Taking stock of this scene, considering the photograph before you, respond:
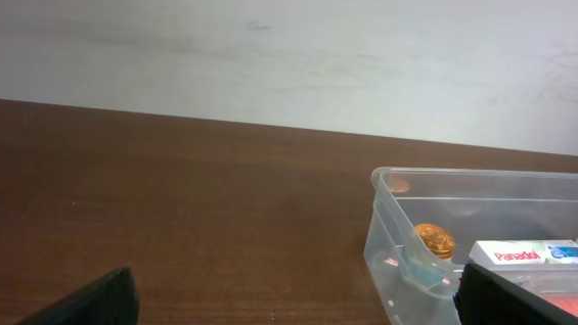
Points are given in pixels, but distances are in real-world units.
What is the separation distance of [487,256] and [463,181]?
0.081m

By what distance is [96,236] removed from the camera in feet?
1.113

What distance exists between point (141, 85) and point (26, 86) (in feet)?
0.652

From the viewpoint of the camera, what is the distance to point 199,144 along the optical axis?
0.534 metres

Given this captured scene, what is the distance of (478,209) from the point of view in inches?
14.23

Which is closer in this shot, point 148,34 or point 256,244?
point 256,244

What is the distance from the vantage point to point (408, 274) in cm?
24.4

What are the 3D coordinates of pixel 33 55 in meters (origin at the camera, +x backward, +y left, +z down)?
(-0.569, 0.428, -0.179)

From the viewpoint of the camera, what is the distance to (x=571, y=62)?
0.595 m

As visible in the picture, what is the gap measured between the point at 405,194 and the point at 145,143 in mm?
389

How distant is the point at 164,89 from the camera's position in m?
0.601

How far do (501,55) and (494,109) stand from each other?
4.08 inches

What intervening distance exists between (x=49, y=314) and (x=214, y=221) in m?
0.316

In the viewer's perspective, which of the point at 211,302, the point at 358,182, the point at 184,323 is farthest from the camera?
the point at 358,182

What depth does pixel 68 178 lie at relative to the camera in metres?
0.419

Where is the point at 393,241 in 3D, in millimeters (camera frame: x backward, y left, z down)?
(-268, -86, 65)

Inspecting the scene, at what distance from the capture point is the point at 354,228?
396 mm

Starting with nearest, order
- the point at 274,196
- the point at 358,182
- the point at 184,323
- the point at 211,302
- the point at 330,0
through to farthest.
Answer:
the point at 184,323 < the point at 211,302 < the point at 274,196 < the point at 358,182 < the point at 330,0

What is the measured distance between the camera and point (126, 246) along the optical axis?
332 mm

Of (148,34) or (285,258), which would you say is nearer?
(285,258)

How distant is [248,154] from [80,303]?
0.454 metres

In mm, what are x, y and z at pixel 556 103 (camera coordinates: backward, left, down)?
(-632, -527, -116)

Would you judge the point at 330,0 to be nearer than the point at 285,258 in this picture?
No
